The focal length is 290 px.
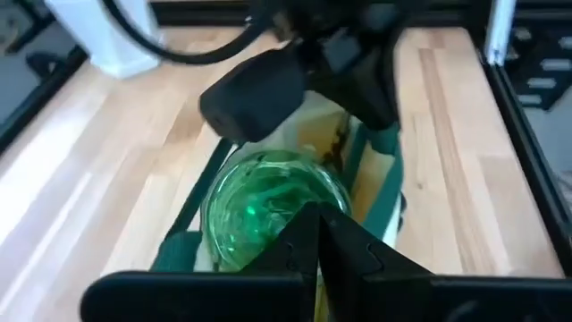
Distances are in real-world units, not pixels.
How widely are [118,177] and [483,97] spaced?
0.55m

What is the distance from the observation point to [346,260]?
0.07 meters

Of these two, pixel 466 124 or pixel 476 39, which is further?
pixel 476 39

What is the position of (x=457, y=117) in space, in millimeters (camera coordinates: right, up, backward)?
(245, 68, -418)

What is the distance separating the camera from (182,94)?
486mm

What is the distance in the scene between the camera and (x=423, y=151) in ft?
1.27

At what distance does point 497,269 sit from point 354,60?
280 mm

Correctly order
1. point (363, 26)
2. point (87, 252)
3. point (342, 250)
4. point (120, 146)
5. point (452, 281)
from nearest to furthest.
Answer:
point (452, 281) < point (342, 250) < point (363, 26) < point (87, 252) < point (120, 146)

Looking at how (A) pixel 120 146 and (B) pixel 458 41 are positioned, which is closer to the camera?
(A) pixel 120 146

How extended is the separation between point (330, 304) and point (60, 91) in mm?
625

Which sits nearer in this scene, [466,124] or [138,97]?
[466,124]

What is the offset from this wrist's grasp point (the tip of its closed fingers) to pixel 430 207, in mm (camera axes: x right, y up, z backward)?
(158, -33, -231)

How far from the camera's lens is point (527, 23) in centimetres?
51.9

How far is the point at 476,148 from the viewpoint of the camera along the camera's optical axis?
15.12 inches

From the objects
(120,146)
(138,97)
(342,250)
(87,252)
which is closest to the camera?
(342,250)

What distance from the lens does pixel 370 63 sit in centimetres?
16.7

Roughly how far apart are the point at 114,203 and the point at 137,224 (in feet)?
0.16

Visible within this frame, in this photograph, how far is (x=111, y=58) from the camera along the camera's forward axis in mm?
491

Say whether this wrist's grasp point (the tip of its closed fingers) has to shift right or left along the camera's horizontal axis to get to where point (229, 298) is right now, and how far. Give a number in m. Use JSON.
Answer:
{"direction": "left", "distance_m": 0.017}

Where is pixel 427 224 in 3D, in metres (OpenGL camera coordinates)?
(0.159, -0.070, -0.329)

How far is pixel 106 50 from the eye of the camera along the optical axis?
0.48 metres

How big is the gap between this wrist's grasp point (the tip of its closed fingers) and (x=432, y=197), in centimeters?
29.0

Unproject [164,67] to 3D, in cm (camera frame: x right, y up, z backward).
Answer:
(-22.9, 17.9, -53.4)

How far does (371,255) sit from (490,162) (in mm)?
391

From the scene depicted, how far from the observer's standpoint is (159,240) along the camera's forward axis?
33.8 centimetres

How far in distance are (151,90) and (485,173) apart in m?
0.52

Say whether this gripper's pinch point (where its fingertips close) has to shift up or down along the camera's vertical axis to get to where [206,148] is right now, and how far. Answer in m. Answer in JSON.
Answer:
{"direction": "up", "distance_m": 0.042}
